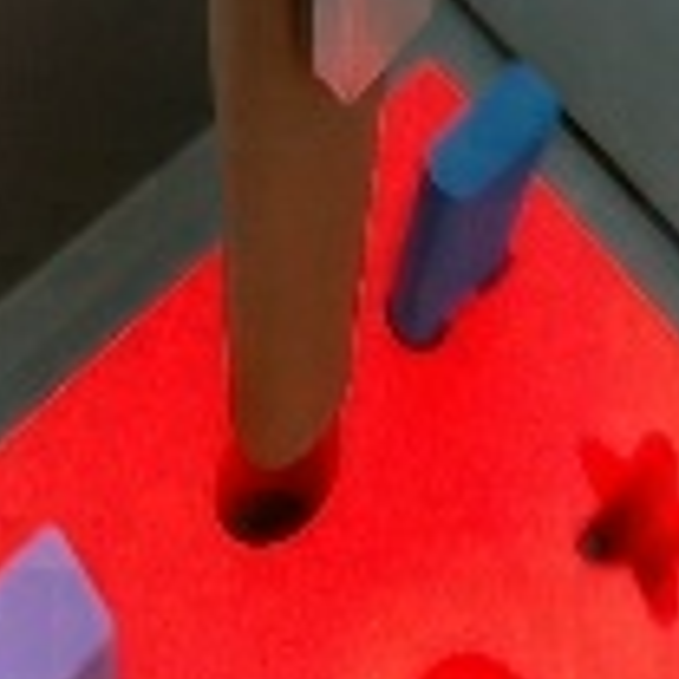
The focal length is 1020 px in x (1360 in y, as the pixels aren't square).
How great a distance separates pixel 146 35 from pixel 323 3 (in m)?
0.201

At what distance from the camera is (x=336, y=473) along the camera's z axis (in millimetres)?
277

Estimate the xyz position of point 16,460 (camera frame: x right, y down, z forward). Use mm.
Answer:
(-82, 23, 258)

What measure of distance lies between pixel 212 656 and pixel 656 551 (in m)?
0.115

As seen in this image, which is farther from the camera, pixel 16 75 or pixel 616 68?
pixel 616 68

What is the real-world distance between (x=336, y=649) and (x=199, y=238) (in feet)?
0.433

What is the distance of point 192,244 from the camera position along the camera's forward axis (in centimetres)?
34.5

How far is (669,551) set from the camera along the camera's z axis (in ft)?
0.905

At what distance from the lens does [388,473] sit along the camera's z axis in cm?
27.2

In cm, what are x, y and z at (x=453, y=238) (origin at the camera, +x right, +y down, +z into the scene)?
(2.8, -1.9, 25.6)

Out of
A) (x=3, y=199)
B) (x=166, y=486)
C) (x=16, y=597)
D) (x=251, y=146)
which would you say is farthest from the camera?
(x=3, y=199)

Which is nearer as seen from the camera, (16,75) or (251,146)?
(251,146)

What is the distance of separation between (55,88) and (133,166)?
0.044 metres

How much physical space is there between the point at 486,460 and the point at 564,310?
0.146ft

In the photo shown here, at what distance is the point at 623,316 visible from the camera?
300mm

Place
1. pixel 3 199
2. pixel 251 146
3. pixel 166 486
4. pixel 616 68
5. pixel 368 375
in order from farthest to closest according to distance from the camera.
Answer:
pixel 616 68
pixel 3 199
pixel 368 375
pixel 166 486
pixel 251 146

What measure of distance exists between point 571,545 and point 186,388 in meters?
0.103

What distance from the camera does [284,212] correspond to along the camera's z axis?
18.3 centimetres

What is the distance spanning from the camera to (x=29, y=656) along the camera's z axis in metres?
0.192

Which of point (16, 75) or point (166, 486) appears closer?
point (166, 486)

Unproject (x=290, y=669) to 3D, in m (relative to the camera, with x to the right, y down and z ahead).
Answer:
(-0.012, 0.058, 0.250)

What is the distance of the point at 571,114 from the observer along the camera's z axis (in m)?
0.384

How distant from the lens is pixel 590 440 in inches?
11.17
